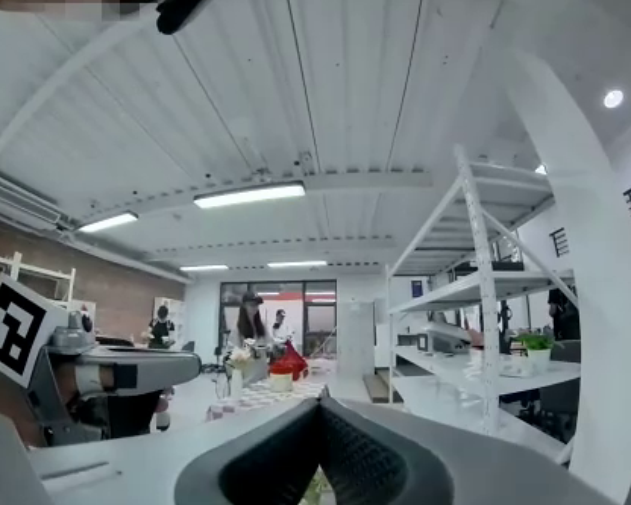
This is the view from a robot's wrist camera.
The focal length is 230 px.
(1) Range to the surface at (232, 144)? Report lengths in metres.
Solution: roughly 2.04 meters
(2) The surface at (357, 310) or the surface at (414, 392): which one is farther away from the camera?
Solution: the surface at (357, 310)
(3) between the surface at (426, 158) and the surface at (202, 84) which is further from camera
Solution: the surface at (426, 158)
